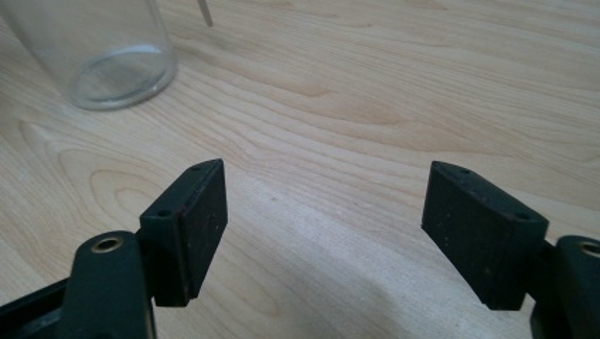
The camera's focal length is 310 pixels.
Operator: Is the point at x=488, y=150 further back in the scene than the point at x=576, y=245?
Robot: Yes.
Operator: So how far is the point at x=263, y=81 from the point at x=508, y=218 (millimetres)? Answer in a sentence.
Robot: The point at x=508, y=218 lies at a distance from the point at x=263, y=81 of about 177 mm.
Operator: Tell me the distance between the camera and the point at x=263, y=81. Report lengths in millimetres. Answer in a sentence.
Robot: Looking through the camera, the point at x=263, y=81 is about 212 mm away.
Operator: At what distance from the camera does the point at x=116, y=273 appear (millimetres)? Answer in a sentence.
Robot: From the viewpoint of this photo, the point at x=116, y=273 is 56 mm away.
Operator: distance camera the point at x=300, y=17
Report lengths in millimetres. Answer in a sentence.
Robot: The point at x=300, y=17 is at a depth of 268 mm.
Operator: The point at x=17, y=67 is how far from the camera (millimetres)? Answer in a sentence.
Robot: From where the picture was taken, the point at x=17, y=67 is about 229 mm away.
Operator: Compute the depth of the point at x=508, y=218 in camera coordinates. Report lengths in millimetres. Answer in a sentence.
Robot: From where the picture was taken, the point at x=508, y=218 is about 66 mm away.
